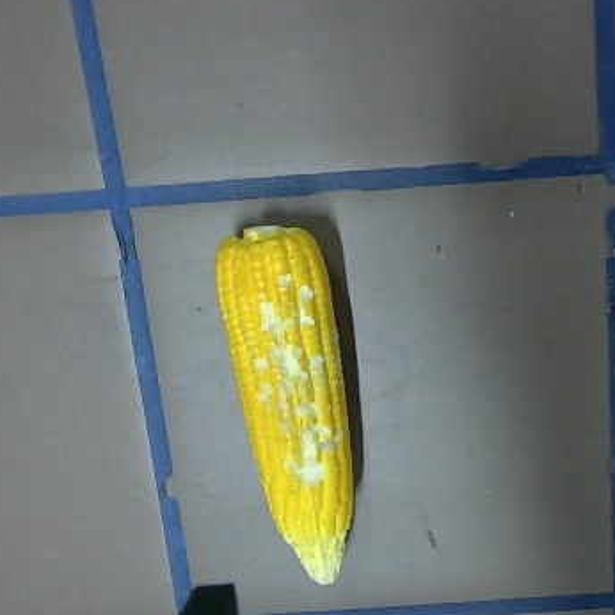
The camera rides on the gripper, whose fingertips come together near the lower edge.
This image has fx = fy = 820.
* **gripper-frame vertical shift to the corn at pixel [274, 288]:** up 42 mm
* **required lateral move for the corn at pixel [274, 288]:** left
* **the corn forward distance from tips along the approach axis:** 203 mm
